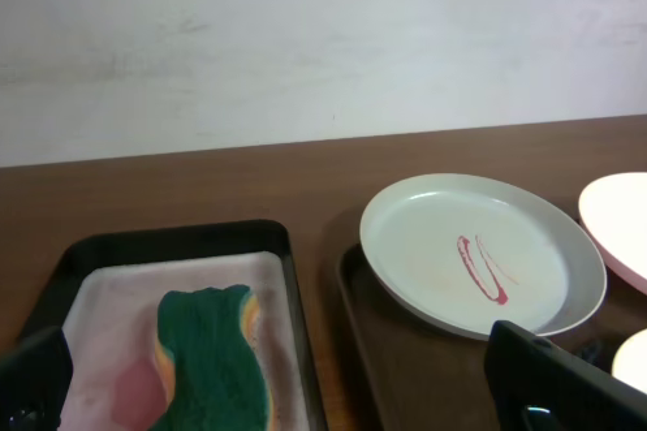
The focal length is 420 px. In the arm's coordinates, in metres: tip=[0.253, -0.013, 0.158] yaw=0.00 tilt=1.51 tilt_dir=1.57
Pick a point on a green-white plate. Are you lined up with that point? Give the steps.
Green-white plate: pixel (482, 254)
Spot straight below the gripper: below the image
Error right in the image ≈ 0.166 m
Error up in the image ≈ 0.223 m
Image right, in the arm's axes = (cos(yaw), sin(yaw)) = (cos(0.00), sin(0.00)) = (1.000, 0.000)
Image up, in the arm's axes = (-sin(yaw), cos(yaw)) = (0.000, 1.000)
Move = error right * image right + error up * image up = 0.166 * (1.000, 0.000) + 0.223 * (0.000, 1.000) = (0.166, 0.223) m
Goal = tip + move = (0.253, -0.013) + (0.166, 0.223) = (0.419, 0.210) m
Length of the move = sqrt(0.166^2 + 0.223^2) = 0.278 m
Lined up (within 0.02 m)? 0.278 >= 0.02, so no
